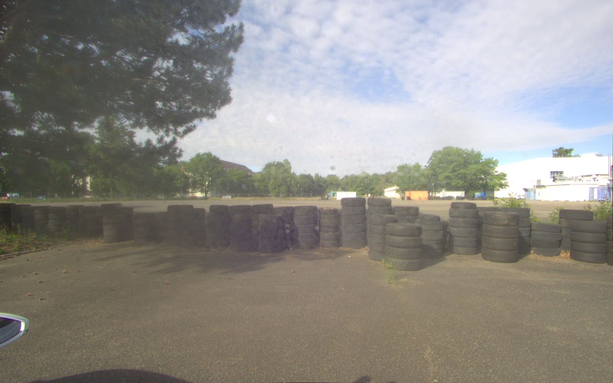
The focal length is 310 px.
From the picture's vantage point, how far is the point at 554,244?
293 inches

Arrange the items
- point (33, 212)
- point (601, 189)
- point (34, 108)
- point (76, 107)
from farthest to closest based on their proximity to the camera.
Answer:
point (601, 189) → point (33, 212) → point (34, 108) → point (76, 107)

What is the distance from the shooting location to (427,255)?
697cm

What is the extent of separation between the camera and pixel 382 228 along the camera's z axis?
6603mm

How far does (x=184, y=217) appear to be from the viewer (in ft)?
29.2

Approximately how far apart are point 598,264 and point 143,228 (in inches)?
450

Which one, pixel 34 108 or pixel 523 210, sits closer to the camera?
pixel 34 108

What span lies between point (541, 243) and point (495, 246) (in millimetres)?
1860

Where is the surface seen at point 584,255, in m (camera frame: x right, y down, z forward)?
(6.13, 1.23, 6.93)

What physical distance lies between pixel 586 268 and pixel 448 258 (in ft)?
8.18

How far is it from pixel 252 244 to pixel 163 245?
292 cm

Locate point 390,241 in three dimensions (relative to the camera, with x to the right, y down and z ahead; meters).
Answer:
(1.58, 0.81, 5.91)

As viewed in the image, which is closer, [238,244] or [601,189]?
[238,244]

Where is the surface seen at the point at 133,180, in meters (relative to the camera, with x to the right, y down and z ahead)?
(-6.22, -0.57, 11.25)

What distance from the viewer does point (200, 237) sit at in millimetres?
8930

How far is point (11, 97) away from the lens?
4.62m

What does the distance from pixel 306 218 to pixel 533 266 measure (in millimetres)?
5062

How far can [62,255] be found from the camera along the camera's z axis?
7607 millimetres

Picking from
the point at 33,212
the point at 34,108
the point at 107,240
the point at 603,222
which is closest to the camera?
the point at 34,108

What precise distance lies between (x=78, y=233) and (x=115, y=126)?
4579 millimetres

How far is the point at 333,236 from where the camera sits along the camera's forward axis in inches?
329

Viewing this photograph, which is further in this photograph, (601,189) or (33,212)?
(601,189)

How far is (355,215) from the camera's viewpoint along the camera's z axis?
8198mm
